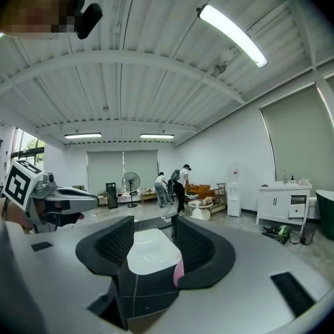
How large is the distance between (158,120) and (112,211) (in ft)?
11.523

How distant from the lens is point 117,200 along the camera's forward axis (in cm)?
391.1

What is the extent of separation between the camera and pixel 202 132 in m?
3.539

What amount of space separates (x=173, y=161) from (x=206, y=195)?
8.832 ft

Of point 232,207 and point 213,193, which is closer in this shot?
point 232,207

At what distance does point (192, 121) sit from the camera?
3.145 m

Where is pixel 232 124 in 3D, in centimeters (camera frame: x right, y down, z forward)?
(189.7, -122.9, 248.1)

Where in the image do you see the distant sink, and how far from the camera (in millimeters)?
[145, 251], 523 millimeters

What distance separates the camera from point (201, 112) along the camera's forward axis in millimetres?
2580

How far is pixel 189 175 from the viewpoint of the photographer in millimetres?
4311

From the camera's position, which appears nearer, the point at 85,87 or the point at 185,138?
the point at 85,87

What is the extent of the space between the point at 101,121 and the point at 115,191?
8.558ft

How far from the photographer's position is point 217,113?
8.599 ft

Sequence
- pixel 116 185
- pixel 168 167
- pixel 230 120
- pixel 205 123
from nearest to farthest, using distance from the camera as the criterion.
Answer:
pixel 230 120, pixel 205 123, pixel 116 185, pixel 168 167

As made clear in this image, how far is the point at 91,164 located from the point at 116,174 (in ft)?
4.027

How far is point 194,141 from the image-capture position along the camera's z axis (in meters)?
3.993

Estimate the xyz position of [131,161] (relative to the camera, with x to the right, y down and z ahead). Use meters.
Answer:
(-1.682, -0.260, 4.386)

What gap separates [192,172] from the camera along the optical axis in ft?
13.668
